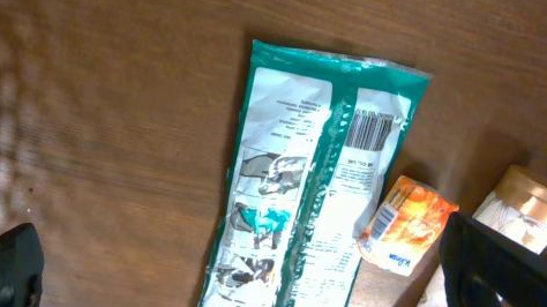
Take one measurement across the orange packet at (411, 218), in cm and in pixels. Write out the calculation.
Real size ≈ 7.7 cm
Edges: (380, 265), (431, 189)
Size in pixels = √((431 - 380)² + (265 - 189)²) = 92 px
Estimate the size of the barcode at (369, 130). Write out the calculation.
Real size ≈ 3.0 cm
Edges: (365, 149), (374, 112)
Size in pixels = √((374 - 365)² + (149 - 112)²) = 38 px
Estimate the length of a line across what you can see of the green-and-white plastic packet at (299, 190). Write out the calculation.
Real size ≈ 12.8 cm
Edges: (227, 175), (376, 207)
Size in pixels = √((376 - 227)² + (207 - 175)²) = 152 px
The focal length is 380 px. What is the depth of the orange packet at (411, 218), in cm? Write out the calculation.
Distance from the camera = focal length × real size / size in pixels = 380 × 7.7 / 92 = 31.8 cm
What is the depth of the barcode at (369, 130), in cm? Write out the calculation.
Distance from the camera = focal length × real size / size in pixels = 380 × 3.0 / 38 = 30.0 cm
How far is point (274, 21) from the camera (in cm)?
28.3
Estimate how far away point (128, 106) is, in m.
0.295
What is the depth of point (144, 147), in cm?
30.4
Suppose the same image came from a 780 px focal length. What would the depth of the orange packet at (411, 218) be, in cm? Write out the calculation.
Distance from the camera = focal length × real size / size in pixels = 780 × 7.7 / 92 = 65.3 cm
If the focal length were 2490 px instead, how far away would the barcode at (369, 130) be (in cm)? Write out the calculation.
Distance from the camera = focal length × real size / size in pixels = 2490 × 3.0 / 38 = 196.6 cm
